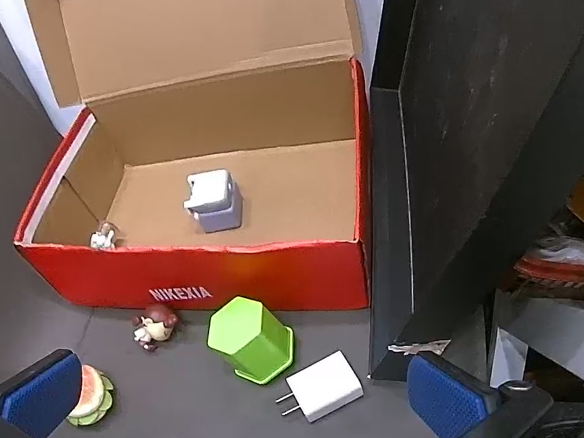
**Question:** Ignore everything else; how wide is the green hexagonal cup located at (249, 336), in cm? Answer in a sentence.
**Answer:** Width-wise, the green hexagonal cup located at (249, 336) comes in at 4.5 cm.

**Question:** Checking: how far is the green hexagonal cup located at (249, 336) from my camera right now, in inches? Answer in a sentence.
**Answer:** The green hexagonal cup located at (249, 336) sits 13.7 in from the camera.

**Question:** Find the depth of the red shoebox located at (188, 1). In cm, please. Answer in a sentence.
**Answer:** The depth of the red shoebox located at (188, 1) is 44.0 cm.

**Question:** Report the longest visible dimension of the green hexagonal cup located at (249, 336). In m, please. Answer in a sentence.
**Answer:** Taking its longest dimension, the green hexagonal cup located at (249, 336) measures about 0.066 m.

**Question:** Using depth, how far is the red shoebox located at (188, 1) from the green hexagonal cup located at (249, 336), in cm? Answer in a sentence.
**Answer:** In the real scene, the red shoebox located at (188, 1) and the green hexagonal cup located at (249, 336) are separated by 30.9 cm, point to point.

